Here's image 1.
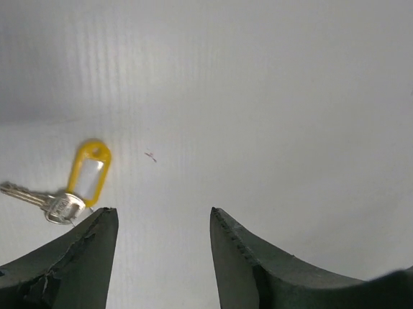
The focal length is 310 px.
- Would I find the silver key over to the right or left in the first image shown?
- Left.
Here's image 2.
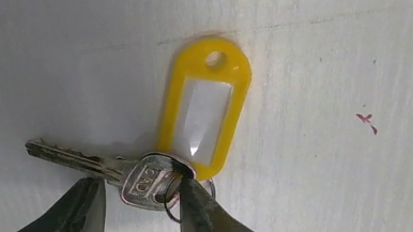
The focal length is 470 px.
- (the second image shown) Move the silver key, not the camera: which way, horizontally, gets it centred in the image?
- Right.
